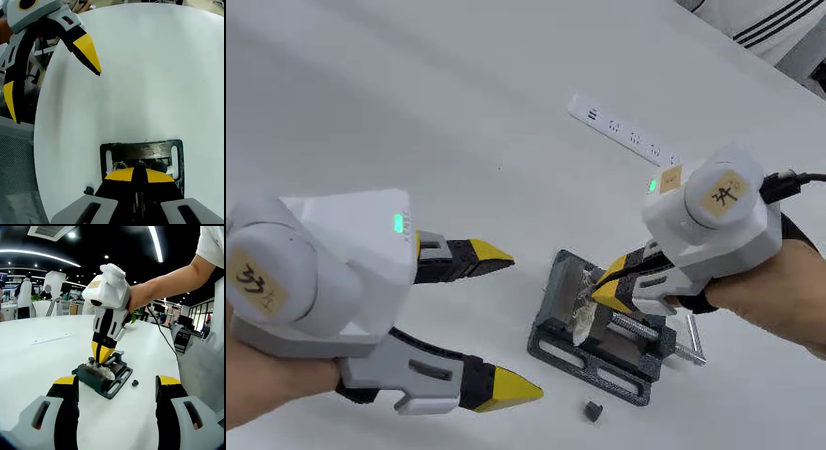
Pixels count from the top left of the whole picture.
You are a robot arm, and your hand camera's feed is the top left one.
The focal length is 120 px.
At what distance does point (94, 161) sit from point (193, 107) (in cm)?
20.5

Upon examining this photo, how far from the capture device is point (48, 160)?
22.3 cm

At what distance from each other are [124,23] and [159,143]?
13.20 inches

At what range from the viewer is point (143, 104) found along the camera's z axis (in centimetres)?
20.6

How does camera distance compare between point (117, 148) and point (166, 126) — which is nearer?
point (117, 148)

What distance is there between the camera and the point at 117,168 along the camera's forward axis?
0.14 m

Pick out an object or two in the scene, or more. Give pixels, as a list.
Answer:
- vise (111, 154)

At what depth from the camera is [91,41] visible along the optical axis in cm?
11.1

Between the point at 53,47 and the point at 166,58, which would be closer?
the point at 166,58

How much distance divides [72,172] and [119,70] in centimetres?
22.6

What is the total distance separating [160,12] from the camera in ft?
0.91

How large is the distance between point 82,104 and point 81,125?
1.64 inches

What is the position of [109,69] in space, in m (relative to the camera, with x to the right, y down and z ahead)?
(-0.008, -0.091, 0.243)

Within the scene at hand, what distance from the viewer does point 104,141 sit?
0.671 ft

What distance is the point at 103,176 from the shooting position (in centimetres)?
18.5

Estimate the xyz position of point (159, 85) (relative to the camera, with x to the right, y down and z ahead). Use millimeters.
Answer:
(89, -51, 208)

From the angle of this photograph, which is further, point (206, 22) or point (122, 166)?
point (206, 22)

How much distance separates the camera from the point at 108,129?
20.9cm
